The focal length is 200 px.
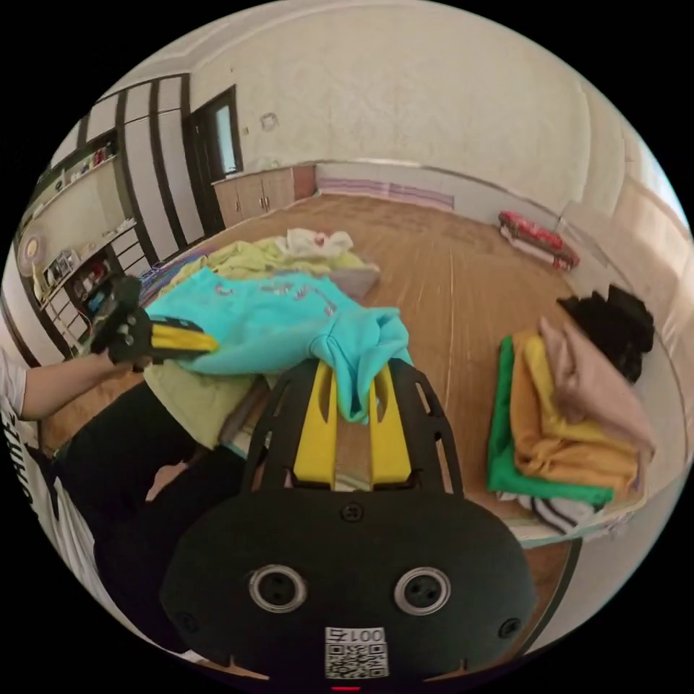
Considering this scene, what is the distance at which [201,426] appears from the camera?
0.24 m

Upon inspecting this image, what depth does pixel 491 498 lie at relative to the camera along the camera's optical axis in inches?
8.85

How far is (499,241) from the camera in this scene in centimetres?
104.8

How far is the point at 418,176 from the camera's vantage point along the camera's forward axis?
53.05 inches

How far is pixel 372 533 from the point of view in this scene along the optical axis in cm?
3.9

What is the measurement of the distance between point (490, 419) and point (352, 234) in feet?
2.95

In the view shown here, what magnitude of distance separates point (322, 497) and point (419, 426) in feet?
0.15

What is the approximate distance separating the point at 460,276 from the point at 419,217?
877mm

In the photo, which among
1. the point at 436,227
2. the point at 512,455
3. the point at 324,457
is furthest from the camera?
the point at 436,227

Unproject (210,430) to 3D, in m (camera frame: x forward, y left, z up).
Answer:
(0.243, 0.202, -0.113)

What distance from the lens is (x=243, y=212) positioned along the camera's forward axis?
178.9 cm

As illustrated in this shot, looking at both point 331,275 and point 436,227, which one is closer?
point 331,275

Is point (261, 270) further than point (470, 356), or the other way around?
point (261, 270)

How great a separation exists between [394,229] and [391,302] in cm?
68.1

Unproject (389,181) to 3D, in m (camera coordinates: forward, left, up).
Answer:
(1.470, -0.381, 1.604)

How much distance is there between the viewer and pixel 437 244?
83.8 centimetres

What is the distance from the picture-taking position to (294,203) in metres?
1.47

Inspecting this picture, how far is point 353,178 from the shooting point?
1554 millimetres

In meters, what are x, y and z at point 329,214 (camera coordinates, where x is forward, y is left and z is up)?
(1.131, 0.126, 0.896)

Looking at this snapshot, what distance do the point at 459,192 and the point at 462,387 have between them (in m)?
1.93

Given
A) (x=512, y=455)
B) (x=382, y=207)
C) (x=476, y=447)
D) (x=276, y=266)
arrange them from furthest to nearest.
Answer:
(x=382, y=207), (x=276, y=266), (x=476, y=447), (x=512, y=455)

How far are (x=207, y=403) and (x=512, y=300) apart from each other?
91.2 cm

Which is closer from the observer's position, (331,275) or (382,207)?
(331,275)
